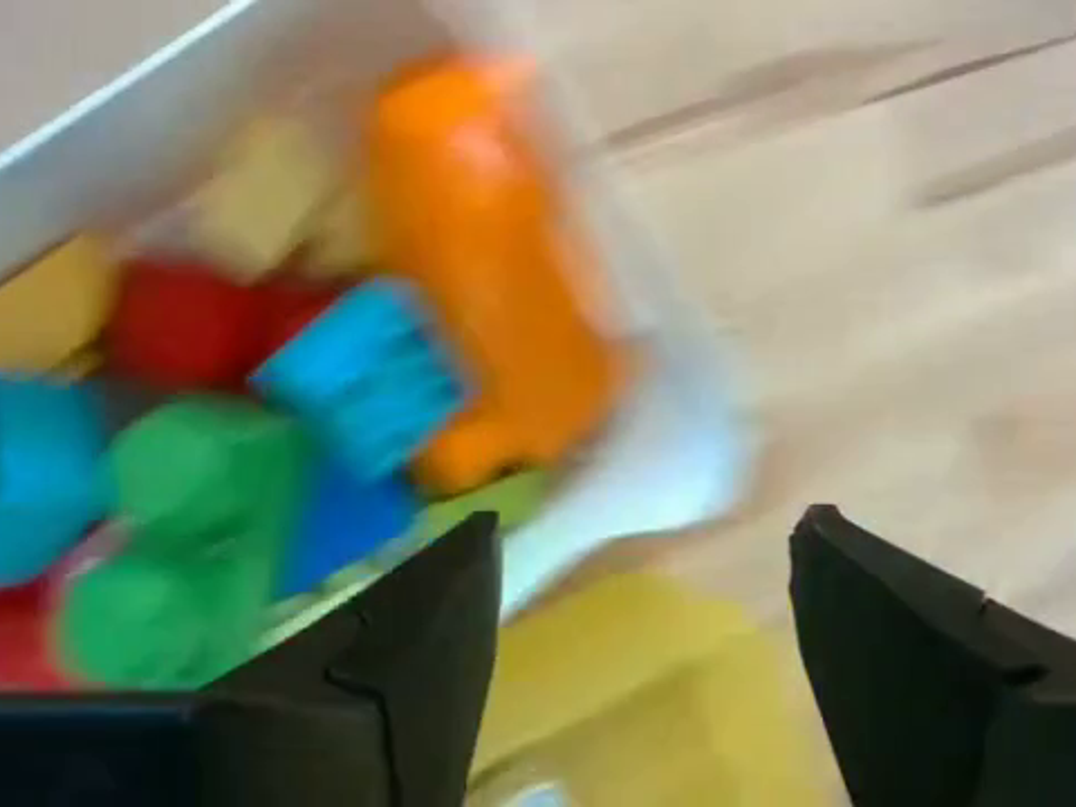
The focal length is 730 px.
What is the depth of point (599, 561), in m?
0.254
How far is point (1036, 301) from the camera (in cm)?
29.6
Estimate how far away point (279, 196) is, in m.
0.169
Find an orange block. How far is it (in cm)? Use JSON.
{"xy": [494, 256], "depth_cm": 15.1}
